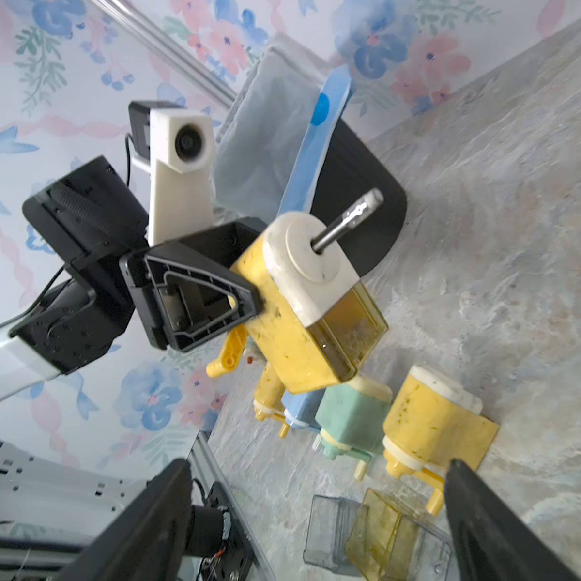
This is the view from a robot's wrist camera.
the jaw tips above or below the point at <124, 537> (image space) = above
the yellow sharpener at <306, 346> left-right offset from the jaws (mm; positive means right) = -10
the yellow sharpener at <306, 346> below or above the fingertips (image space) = above
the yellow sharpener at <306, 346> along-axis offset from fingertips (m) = 0.076
